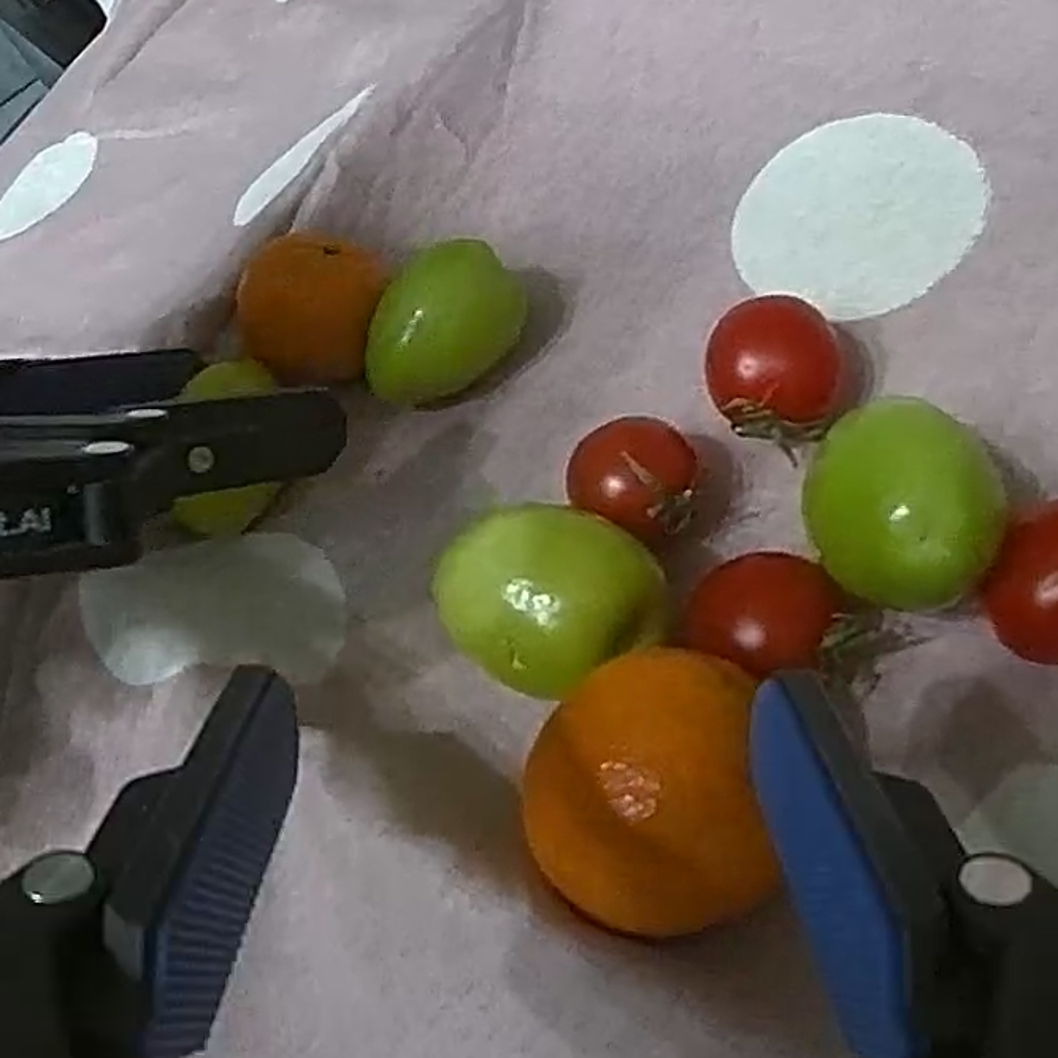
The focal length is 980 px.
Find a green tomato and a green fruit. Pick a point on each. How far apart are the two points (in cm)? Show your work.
Green tomato: at (540, 592), depth ≈ 17.3 cm
Green fruit: at (901, 498), depth ≈ 14.7 cm
Offset across the image ≈ 6.0 cm
Depth offset = 17.3 − 14.7 = 2.6 cm
Total distance = √(offset across the image² + depth offset²) = √(6.0² + 2.6²) = 6.5 cm
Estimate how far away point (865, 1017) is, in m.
0.071
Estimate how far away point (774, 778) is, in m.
0.109
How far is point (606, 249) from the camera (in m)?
0.266
